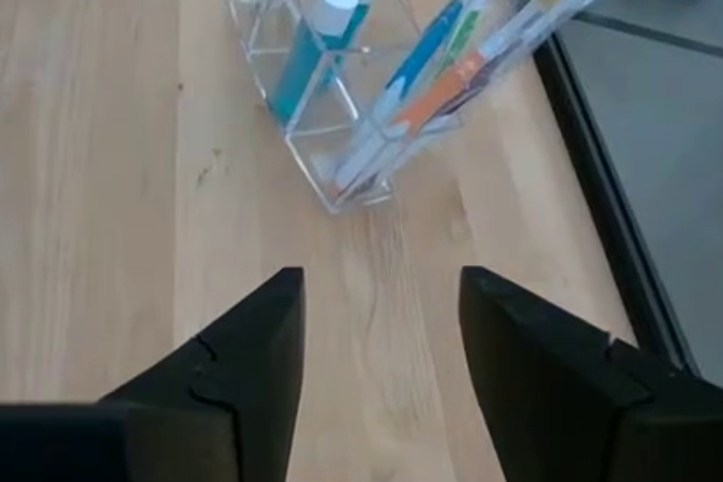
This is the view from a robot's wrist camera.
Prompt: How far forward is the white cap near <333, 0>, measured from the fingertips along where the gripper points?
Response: Approximately 8.3 in.

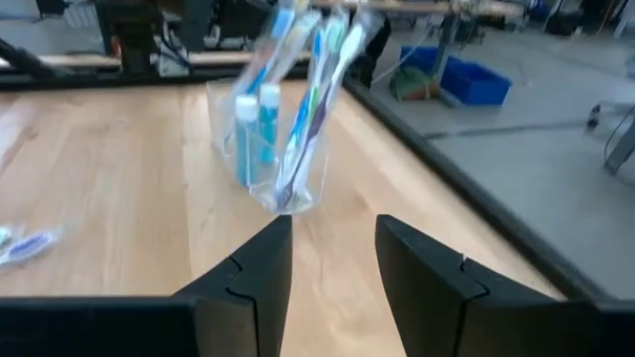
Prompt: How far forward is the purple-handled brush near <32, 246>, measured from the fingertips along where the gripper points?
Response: Approximately 5.8 in.

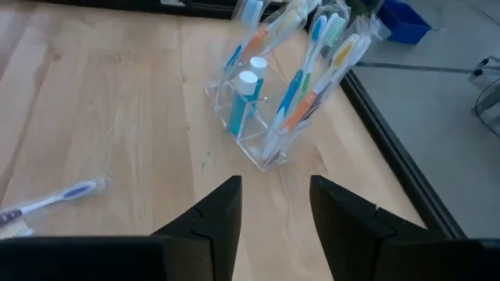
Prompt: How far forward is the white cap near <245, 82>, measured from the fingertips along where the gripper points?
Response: Approximately 8.1 in.

